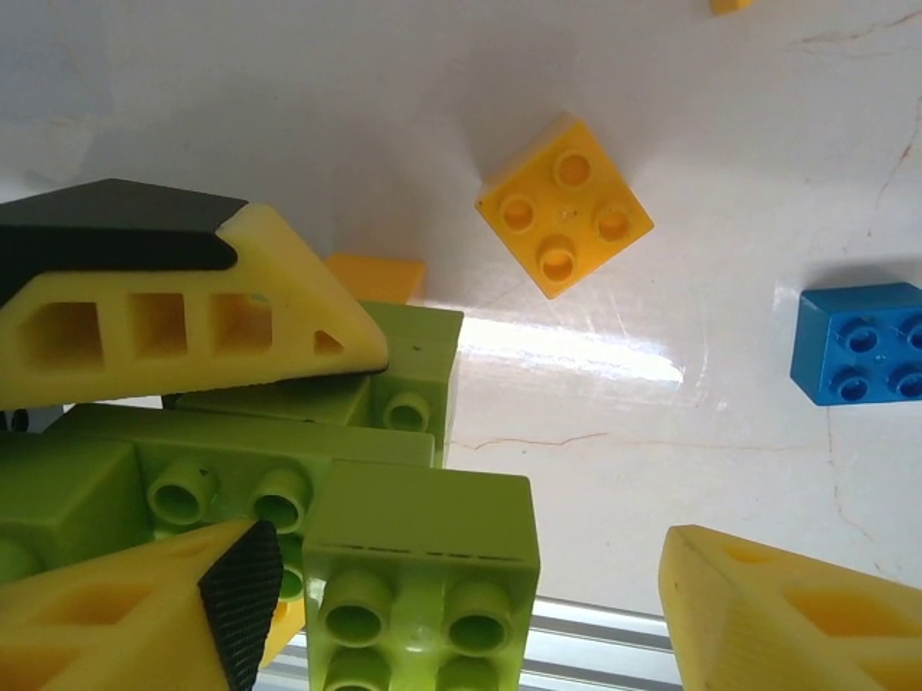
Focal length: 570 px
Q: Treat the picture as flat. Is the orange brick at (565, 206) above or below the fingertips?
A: Above.
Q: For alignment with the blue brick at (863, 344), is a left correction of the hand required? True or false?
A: False.
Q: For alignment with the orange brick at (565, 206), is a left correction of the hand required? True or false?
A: False.
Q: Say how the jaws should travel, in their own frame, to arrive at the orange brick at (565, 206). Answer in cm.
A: right: 2.4 / up: 4.1 / forward: 6.7
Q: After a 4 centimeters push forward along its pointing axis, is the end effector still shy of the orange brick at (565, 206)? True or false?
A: True.
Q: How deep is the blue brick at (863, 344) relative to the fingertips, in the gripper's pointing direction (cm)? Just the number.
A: 7.7
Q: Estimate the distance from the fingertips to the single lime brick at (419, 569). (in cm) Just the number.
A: 2.0
